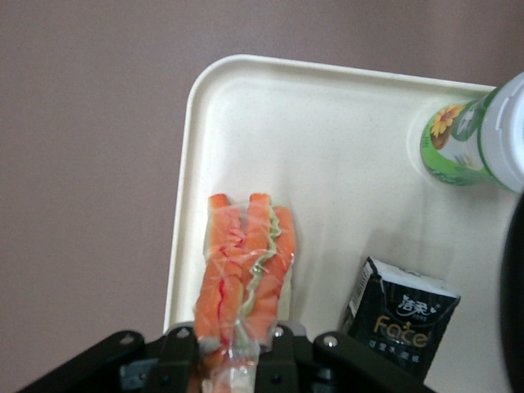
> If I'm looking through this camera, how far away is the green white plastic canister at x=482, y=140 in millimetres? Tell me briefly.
Estimated at 132 mm.
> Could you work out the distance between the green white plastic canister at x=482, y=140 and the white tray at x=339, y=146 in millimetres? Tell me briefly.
~82 mm
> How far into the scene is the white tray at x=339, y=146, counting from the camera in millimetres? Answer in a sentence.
It's roughly 200 mm from the lens.
